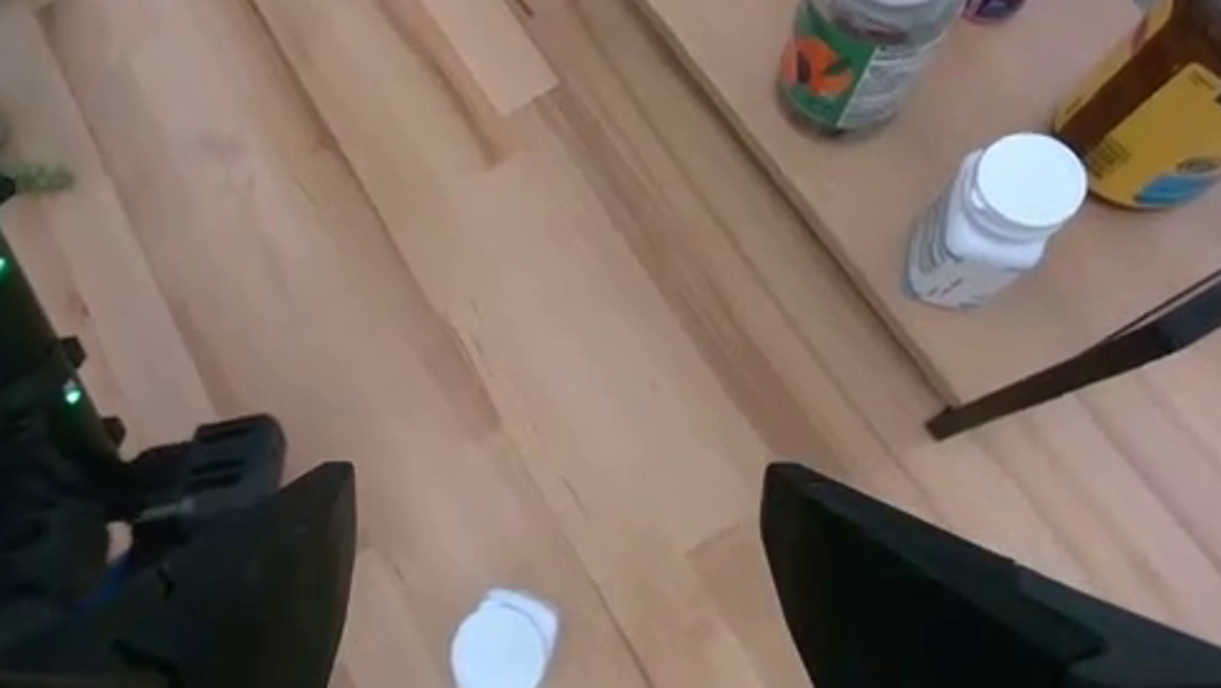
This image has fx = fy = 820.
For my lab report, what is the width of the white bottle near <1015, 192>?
43 millimeters
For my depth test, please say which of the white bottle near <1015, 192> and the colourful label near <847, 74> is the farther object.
The colourful label
